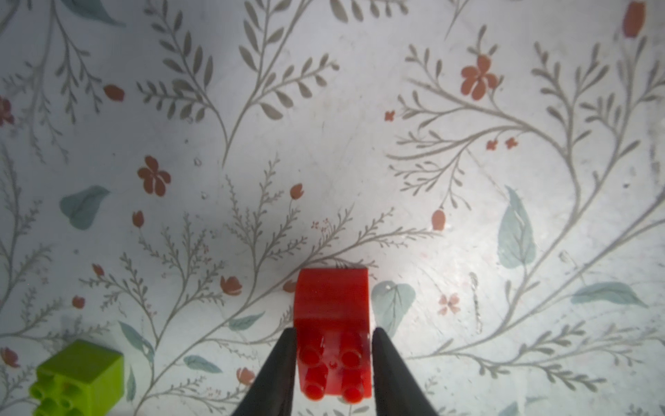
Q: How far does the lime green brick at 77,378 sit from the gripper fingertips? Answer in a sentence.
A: Measured at the fingertips, my distance to the lime green brick at 77,378 is 5.7 in.
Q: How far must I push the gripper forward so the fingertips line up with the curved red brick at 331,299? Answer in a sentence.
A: Counting only the direction the gripper points, the curved red brick at 331,299 is ahead of the jaw tips by 0.2 in.
